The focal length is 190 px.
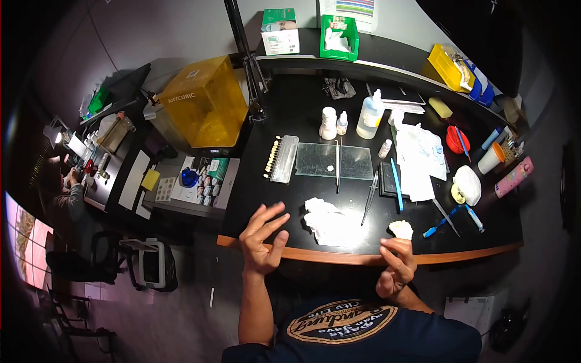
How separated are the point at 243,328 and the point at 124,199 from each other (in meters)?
0.762

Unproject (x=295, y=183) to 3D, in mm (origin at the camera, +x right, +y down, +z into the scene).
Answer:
(11, -10, 449)

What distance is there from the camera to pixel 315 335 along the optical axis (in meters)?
0.238

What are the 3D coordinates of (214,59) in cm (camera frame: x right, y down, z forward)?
(-26.9, -45.4, 49.9)

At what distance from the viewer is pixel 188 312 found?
0.883 metres

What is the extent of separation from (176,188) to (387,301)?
0.835 metres

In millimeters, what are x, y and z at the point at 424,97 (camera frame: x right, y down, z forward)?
(538, -364, 536)

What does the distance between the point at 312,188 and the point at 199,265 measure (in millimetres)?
1066

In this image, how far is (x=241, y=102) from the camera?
68.5cm

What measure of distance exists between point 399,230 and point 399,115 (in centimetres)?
35.8

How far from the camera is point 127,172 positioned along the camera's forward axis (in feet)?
1.942

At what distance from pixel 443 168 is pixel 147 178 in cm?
121.6

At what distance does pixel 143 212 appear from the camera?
715mm

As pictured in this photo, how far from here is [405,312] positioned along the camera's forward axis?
0.736ft

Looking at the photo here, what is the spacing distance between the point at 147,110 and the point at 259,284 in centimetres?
78.4

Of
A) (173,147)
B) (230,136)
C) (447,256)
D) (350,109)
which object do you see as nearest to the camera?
(447,256)

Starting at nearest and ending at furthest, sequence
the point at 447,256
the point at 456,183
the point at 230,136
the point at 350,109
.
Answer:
the point at 447,256 < the point at 456,183 < the point at 350,109 < the point at 230,136

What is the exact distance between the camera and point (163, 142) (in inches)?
29.76

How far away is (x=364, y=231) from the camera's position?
0.384 m

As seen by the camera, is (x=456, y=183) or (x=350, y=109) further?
(x=350, y=109)

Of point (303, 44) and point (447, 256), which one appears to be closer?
point (447, 256)

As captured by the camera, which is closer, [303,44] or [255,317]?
[255,317]

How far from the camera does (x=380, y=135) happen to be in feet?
1.678
